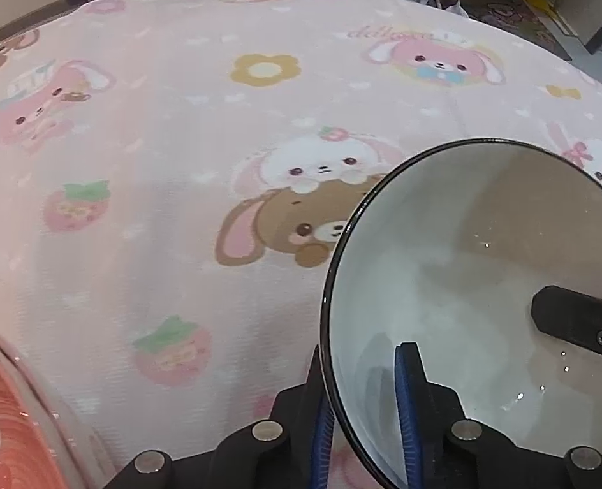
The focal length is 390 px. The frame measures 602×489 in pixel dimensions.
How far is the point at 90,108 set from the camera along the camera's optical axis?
17.4 cm

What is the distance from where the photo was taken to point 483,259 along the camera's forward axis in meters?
0.134

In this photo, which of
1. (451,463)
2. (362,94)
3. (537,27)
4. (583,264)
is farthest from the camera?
(537,27)

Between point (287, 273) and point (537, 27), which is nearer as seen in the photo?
point (287, 273)

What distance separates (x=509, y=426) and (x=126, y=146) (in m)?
0.202

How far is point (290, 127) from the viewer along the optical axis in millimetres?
177

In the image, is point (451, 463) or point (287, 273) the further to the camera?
point (287, 273)

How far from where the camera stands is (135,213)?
156 mm

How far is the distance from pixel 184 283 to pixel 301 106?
9.9 cm

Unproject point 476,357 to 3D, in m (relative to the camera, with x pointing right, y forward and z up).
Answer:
(0.066, 0.134, -0.044)

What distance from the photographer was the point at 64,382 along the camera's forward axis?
0.429 feet

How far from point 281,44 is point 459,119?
10.5 cm

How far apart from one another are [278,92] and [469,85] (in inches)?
4.35

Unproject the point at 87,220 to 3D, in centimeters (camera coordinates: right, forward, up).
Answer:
(-9.4, 15.4, 1.1)

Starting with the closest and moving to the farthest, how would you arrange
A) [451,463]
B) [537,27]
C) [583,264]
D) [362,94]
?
[451,463] < [583,264] < [362,94] < [537,27]

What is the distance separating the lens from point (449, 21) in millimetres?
221

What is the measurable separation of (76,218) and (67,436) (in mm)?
105

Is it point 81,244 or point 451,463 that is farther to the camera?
point 81,244

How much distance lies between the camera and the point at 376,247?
0.372 feet

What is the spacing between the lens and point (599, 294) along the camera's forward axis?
0.378 feet

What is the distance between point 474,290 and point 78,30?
26.9 cm

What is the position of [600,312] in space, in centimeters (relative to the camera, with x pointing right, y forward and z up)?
(9.6, 9.9, -2.2)

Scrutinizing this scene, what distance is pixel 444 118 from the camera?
0.616 feet
